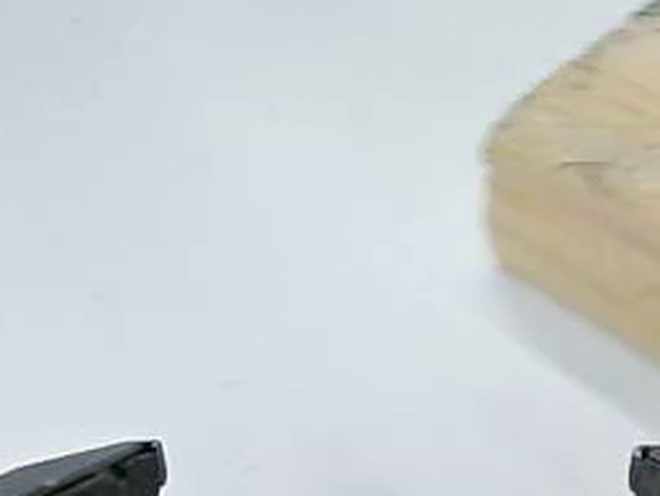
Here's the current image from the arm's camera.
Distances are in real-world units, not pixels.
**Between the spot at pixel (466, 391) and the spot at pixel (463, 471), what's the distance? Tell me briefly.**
Somewhere around 0.6 in.

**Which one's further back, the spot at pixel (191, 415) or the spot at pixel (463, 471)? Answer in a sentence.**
The spot at pixel (191, 415), it's more distant.

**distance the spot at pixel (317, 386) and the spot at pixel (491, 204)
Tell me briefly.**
Estimated: 1.7 in.

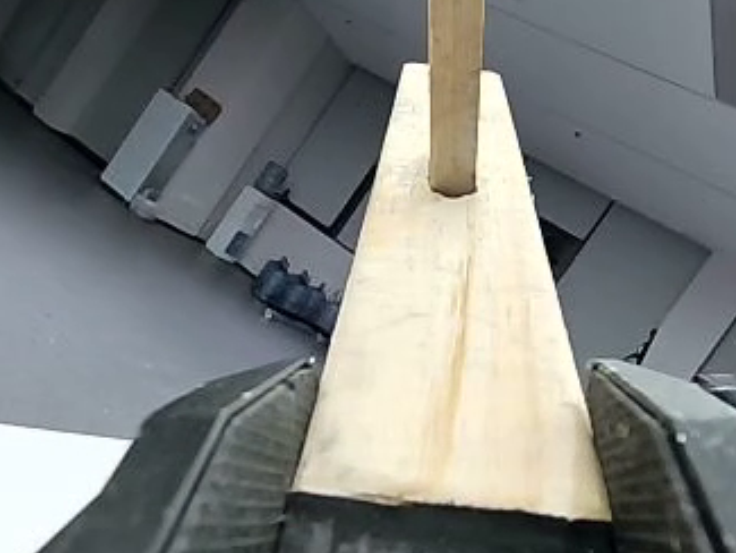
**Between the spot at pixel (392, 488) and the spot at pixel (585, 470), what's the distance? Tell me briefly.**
Somewhere around 1.0 in.

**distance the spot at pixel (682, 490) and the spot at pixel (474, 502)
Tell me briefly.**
Estimated: 1.1 in.

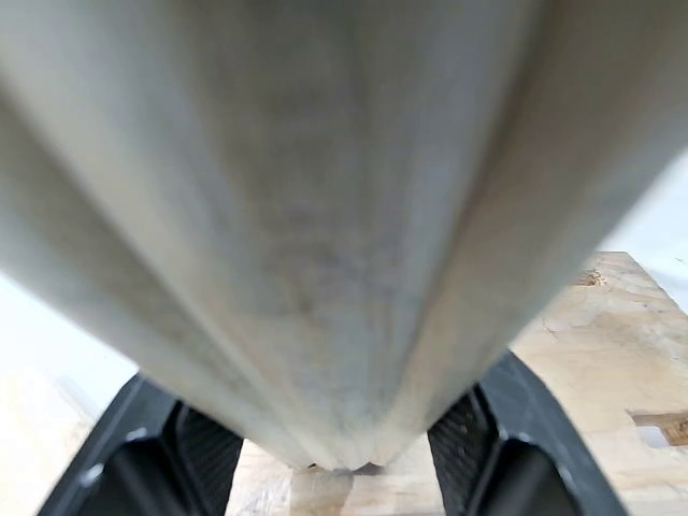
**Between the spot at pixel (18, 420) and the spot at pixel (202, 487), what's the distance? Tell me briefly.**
Somewhere around 4.5 in.

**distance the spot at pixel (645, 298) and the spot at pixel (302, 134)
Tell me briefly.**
Estimated: 9.9 in.

